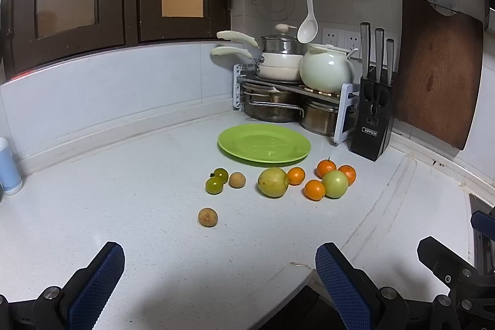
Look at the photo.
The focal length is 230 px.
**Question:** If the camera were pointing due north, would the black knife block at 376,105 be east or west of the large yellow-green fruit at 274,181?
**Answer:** East

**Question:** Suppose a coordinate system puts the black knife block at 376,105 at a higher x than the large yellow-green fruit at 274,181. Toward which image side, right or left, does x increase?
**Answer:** Right

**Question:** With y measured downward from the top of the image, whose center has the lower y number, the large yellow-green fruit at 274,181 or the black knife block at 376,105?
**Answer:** The black knife block

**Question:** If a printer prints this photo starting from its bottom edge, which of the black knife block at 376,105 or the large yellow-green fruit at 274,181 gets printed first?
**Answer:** The large yellow-green fruit

